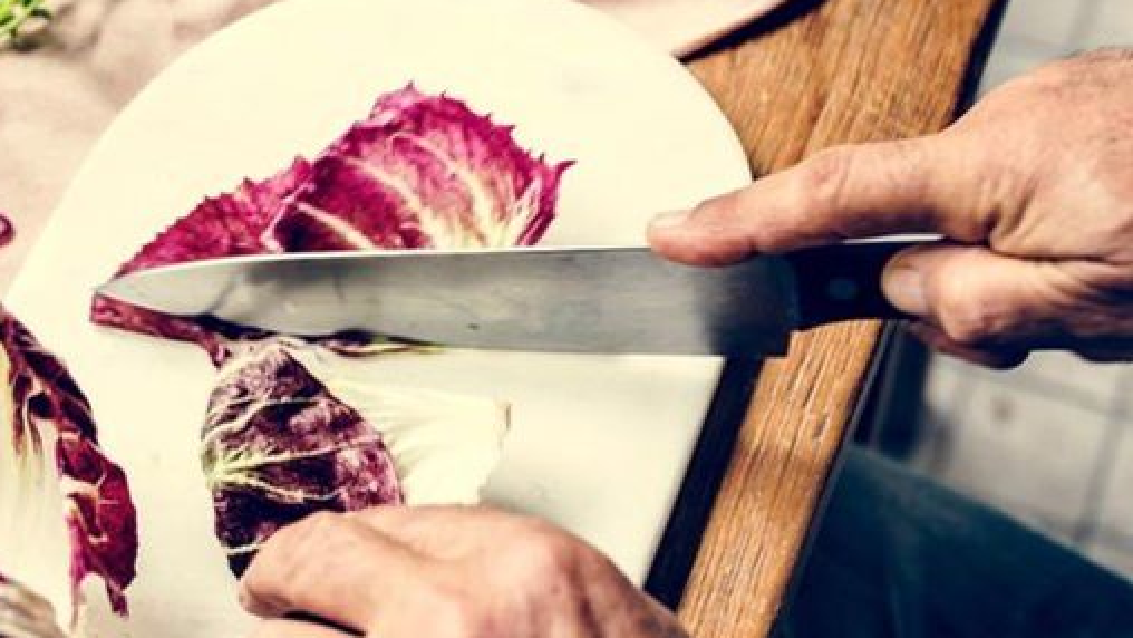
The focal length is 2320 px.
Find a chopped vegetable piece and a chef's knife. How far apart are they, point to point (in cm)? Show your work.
Chopped vegetable piece: at (364, 199), depth ≈ 70.8 cm
Chef's knife: at (531, 295), depth ≈ 67.7 cm
Offset across the image ≈ 5.7 cm
Depth offset = 70.8 - 67.7 = 3.1 cm
Distance = √(offset across the image² + depth offset²) = √(5.7² + 3.1²) = 6.5 cm
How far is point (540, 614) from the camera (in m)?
0.60
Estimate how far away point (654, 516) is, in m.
0.68
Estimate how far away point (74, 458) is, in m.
0.66
